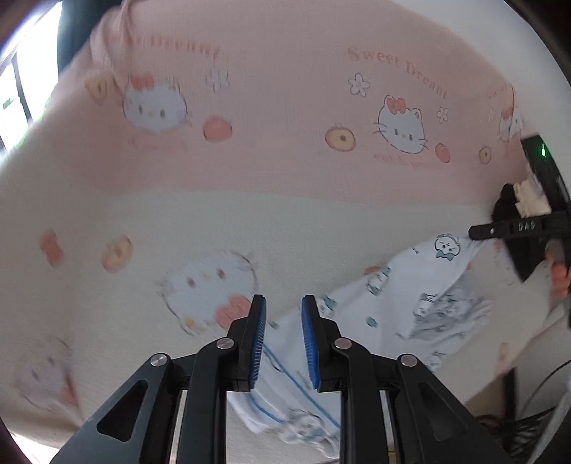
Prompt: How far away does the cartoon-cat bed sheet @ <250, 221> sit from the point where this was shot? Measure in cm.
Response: 31.6 cm

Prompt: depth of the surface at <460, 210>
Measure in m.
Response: 0.375 m

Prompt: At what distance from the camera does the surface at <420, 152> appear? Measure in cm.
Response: 44.1 cm

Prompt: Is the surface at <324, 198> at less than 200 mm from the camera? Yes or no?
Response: no

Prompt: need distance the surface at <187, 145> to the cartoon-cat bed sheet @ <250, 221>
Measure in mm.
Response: 235 mm

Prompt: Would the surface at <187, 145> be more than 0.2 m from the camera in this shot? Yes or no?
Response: yes

